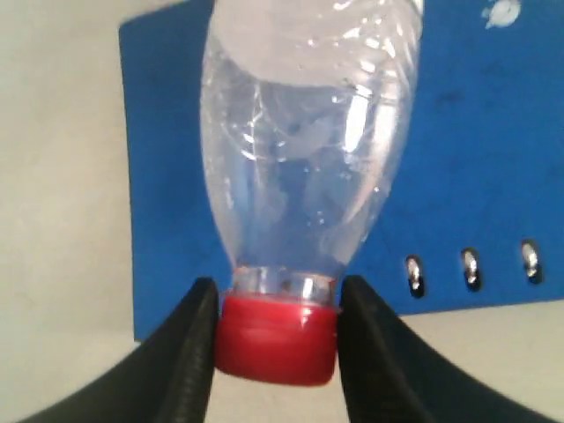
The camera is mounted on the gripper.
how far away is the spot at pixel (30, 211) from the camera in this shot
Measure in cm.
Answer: 24.5 centimetres
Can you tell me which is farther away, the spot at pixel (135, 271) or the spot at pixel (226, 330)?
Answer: The spot at pixel (135, 271)
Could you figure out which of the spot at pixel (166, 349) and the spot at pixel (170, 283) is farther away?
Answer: The spot at pixel (170, 283)
